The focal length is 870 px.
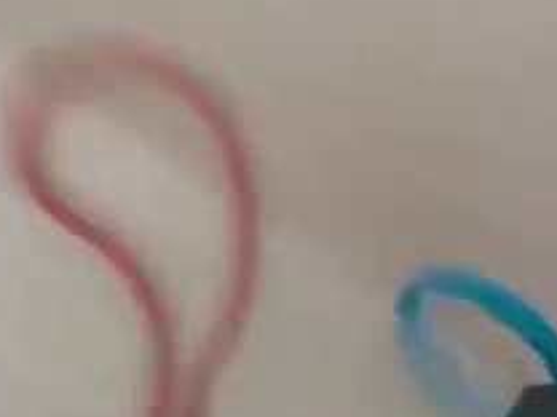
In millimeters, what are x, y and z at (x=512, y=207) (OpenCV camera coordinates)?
(36, 0, 133)

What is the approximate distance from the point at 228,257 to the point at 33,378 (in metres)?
0.036

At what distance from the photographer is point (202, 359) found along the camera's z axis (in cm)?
14.2

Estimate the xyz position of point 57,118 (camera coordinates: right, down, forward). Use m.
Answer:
(-0.031, -0.013, 0.141)

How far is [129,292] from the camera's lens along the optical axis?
0.143 meters

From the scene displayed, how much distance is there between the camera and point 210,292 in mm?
141

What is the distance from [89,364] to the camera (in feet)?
0.474

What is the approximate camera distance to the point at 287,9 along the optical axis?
0.443ft

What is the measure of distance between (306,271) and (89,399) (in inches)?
1.57

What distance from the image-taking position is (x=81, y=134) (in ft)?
0.463

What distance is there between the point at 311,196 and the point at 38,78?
0.140 ft

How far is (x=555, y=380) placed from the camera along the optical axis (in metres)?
0.135

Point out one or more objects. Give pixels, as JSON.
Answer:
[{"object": "blue rubber band", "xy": [475, 316]}]

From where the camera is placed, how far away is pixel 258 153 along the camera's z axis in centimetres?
13.8
